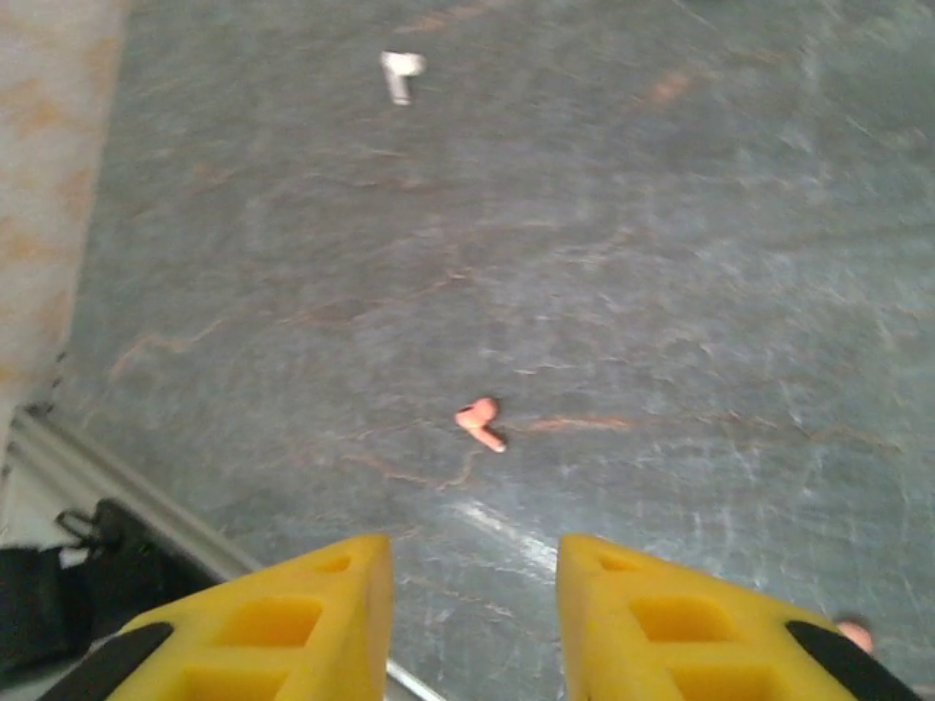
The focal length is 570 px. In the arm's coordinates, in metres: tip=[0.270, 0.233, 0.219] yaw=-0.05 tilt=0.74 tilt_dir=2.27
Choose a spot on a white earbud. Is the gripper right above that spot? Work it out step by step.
White earbud: at (398, 70)
Going straight down, the gripper lands at: (706, 444)
Error right in the picture ~ -0.172 m
Error up in the picture ~ 0.226 m
Picture right, in the arm's axes = (cos(yaw), sin(yaw)) = (cos(-0.05), sin(-0.05)) = (0.999, -0.050)
Picture up, in the arm's axes = (-sin(yaw), cos(yaw)) = (0.050, 0.999)
Move = error right * picture right + error up * picture up = -0.172 * (0.999, -0.050) + 0.226 * (0.050, 0.999) = (-0.161, 0.234) m
Target = tip + move = (0.270, 0.233) + (-0.161, 0.234) = (0.109, 0.467) m
Length of the move = sqrt((-0.161)**2 + 0.234**2) = 0.284 m
Lined up (within 0.02 m)? 0.284 >= 0.02, so no
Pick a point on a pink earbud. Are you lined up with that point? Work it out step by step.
Pink earbud: at (481, 421)
Going straight down, the gripper lands at: (706, 444)
Error right in the picture ~ -0.119 m
Error up in the picture ~ 0.008 m
Picture right, in the arm's axes = (cos(yaw), sin(yaw)) = (cos(-0.05), sin(-0.05)) = (0.999, -0.050)
Picture up, in the arm's axes = (-sin(yaw), cos(yaw)) = (0.050, 0.999)
Move = error right * picture right + error up * picture up = -0.119 * (0.999, -0.050) + 0.008 * (0.050, 0.999) = (-0.118, 0.014) m
Target = tip + move = (0.270, 0.233) + (-0.118, 0.014) = (0.152, 0.247) m
Length of the move = sqrt((-0.118)**2 + 0.014**2) = 0.119 m
Lined up (within 0.02 m)? 0.119 >= 0.02, so no
